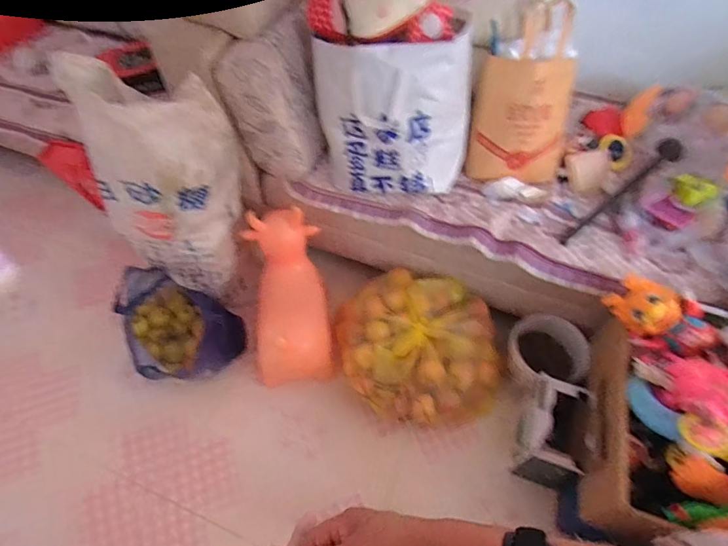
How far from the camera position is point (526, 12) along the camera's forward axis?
1114mm

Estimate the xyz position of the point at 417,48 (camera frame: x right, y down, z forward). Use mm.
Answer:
(121, -512, 955)

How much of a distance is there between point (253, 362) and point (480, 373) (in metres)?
0.68

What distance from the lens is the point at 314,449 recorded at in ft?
4.05

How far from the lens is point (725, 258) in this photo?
1.07m

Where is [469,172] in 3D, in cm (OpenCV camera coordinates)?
(31.5, -30.1, 125.9)

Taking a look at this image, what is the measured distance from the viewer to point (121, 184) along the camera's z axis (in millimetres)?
1037

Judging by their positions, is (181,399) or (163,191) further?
(181,399)

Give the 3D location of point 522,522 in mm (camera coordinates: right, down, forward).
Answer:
(404, 636, 1072)

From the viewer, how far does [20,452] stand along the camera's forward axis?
1164 millimetres

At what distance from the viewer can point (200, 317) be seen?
4.112 feet

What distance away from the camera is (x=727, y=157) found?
1135 millimetres

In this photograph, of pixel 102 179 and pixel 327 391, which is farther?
pixel 327 391

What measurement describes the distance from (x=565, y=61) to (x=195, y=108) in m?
0.92

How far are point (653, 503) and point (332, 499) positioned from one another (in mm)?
782

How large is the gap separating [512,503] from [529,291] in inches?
22.66

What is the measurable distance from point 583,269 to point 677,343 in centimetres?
25.9

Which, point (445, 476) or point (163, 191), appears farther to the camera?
point (445, 476)

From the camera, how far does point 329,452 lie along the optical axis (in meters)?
1.24

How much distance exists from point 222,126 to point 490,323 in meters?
0.94

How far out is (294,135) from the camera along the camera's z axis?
1164 millimetres
